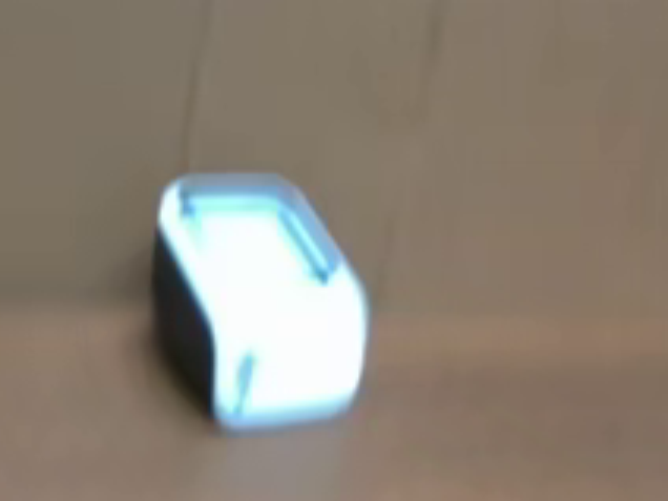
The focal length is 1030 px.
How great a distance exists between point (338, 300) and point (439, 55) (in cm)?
19.3

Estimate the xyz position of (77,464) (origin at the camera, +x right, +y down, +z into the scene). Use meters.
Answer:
(-0.122, 0.102, 0.470)

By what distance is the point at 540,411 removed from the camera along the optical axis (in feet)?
2.012

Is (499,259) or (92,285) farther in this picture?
(499,259)

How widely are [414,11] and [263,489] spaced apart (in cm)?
31.5

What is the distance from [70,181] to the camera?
614 mm

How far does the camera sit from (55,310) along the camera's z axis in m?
0.622

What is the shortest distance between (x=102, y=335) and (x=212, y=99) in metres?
0.157

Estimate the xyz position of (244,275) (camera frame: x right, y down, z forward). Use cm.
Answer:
(-4.8, 1.4, 54.0)

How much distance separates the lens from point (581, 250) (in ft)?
2.465

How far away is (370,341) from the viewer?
2.179 feet

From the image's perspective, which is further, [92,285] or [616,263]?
[616,263]

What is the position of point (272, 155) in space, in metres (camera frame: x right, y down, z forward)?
(-0.040, -0.058, 0.650)

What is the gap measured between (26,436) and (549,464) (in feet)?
0.898

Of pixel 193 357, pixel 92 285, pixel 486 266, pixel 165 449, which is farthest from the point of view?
pixel 486 266

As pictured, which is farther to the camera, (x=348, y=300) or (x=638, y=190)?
(x=638, y=190)

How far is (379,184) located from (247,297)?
182 millimetres

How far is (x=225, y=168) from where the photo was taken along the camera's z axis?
2.107ft

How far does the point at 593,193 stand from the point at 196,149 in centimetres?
28.0

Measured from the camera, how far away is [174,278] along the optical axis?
21.49 inches

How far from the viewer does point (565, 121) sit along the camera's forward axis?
70.8cm

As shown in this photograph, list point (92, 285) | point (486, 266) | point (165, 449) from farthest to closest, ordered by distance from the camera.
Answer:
point (486, 266)
point (92, 285)
point (165, 449)

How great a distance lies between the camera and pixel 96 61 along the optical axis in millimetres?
593
